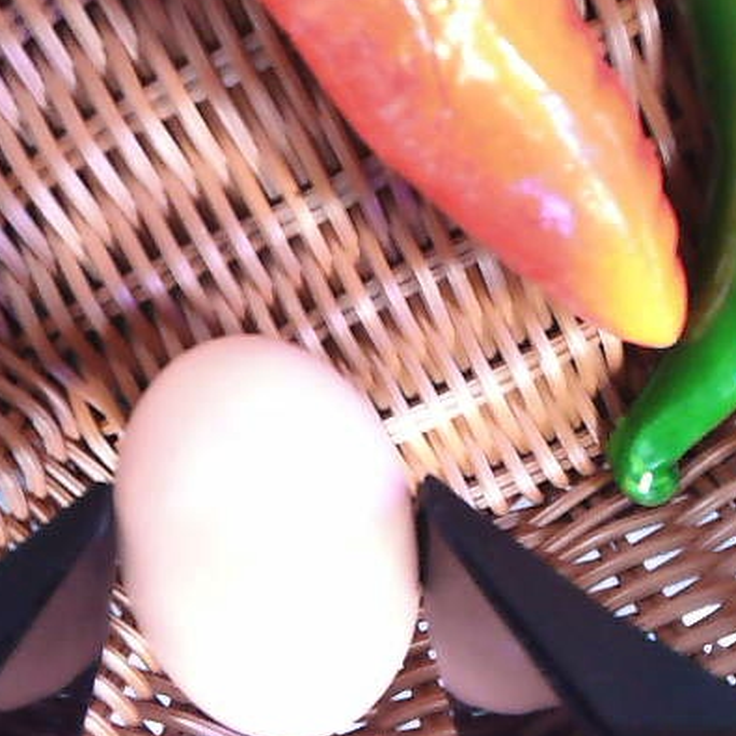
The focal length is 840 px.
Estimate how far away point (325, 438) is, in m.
0.110
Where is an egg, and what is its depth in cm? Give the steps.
Location: (265, 502)
Opposite edges: (121, 551), (413, 527)
Size in the image = √((413 − 121)² + (551 − 527)²) = 293 px
Physical size ≈ 3.9 cm
Distance from the camera = focal length × physical size ÷ size in the image = 840 × 3.9 ÷ 293 = 11.2 cm
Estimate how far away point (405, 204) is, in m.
0.139
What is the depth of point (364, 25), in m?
0.102
